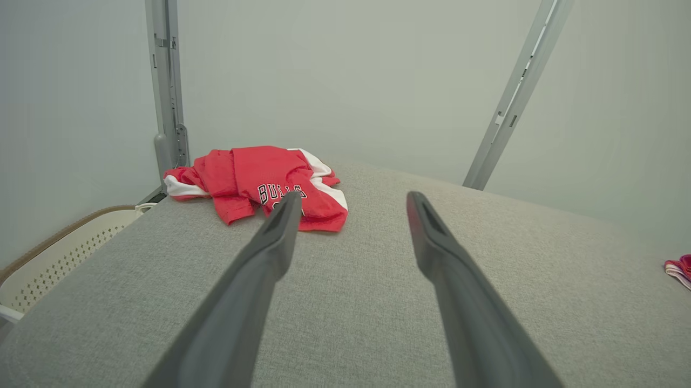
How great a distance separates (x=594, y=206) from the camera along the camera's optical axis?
844 millimetres

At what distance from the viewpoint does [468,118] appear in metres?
0.782

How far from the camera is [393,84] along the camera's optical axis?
2.511 ft

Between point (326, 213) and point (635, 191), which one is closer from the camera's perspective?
point (326, 213)

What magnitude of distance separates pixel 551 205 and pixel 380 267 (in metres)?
0.866

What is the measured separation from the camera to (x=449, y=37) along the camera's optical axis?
0.696m

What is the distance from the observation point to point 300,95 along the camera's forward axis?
2.663 feet

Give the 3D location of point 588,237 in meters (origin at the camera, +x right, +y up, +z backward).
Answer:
(0.434, -0.093, -0.450)

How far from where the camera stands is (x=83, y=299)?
22.3 cm

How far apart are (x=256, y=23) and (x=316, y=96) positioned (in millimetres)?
256

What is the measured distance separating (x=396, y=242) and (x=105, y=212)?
0.664 meters

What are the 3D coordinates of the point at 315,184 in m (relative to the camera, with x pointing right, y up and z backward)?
(-0.042, 0.001, -0.378)

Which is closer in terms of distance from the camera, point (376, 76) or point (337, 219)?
point (337, 219)

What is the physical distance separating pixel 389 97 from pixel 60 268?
0.870 meters

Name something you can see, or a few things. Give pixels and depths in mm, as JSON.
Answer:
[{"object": "crumpled garment", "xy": [323, 206], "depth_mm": 340}]

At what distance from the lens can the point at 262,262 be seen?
7.3cm

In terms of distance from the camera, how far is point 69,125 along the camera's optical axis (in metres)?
0.487

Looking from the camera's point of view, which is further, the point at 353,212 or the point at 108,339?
the point at 353,212
